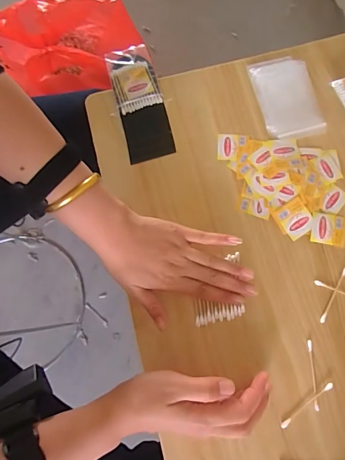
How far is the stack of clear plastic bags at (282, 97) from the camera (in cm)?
50.8
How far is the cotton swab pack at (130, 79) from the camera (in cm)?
52.5
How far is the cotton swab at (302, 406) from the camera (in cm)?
40.1
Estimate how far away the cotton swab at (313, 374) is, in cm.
41.0
